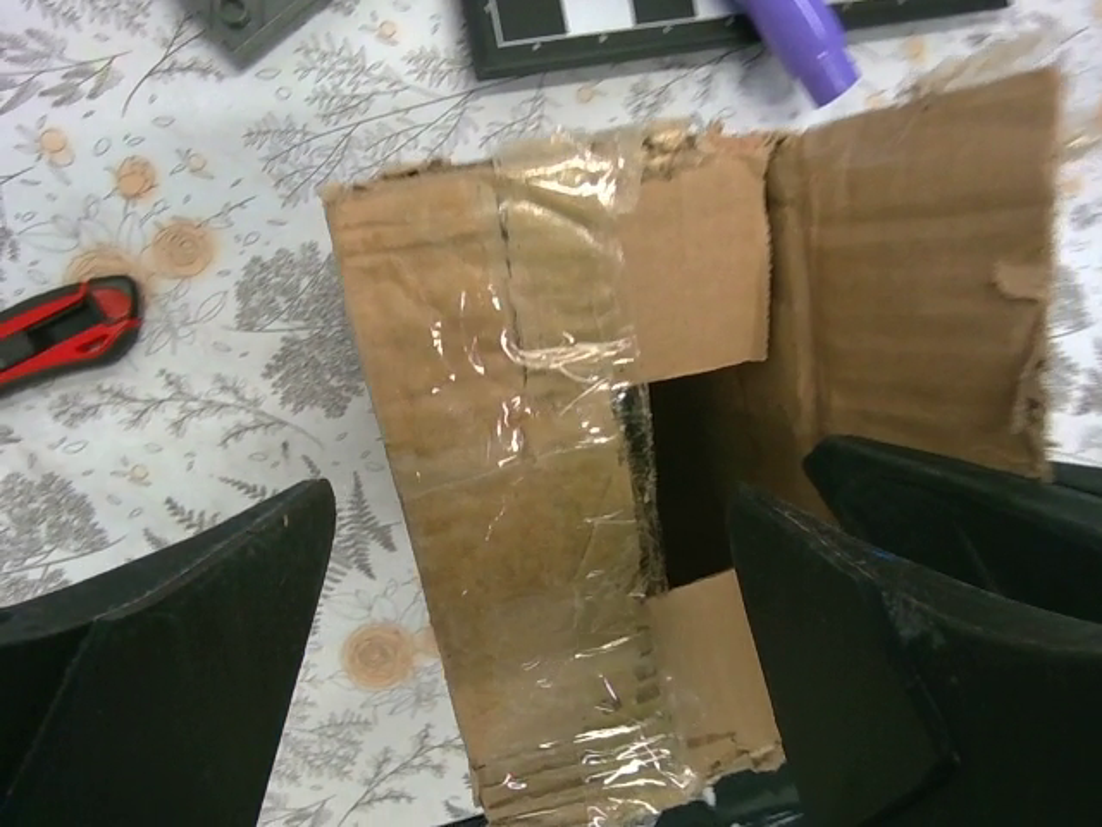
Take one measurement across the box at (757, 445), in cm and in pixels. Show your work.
Physical size: about 12.7 cm
Edges: (407, 519), (1041, 386)
Size in pixels = sqrt((1041 - 407)^2 + (519 - 386)^2) = 648 px
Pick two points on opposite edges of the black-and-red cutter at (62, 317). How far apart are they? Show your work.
Physical size: about 3.8 cm
Edges: (54, 289), (78, 368)
Size in pixels = sqrt((78 - 54)^2 + (368 - 289)^2) = 83 px
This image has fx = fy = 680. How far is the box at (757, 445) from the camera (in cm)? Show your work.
Depth = focal length * physical size / size in pixels = 680 * 12.7 / 648 = 13.3 cm
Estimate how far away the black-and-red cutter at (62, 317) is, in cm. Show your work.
Depth = focal length * physical size / size in pixels = 680 * 3.8 / 83 = 31.1 cm
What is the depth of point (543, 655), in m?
0.158
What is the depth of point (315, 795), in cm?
38.0
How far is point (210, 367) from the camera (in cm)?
34.3
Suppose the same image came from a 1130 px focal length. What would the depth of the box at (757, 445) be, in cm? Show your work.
Depth = focal length * physical size / size in pixels = 1130 * 12.7 / 648 = 22.1 cm
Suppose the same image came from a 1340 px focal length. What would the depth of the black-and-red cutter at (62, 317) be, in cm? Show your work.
Depth = focal length * physical size / size in pixels = 1340 * 3.8 / 83 = 61.3 cm
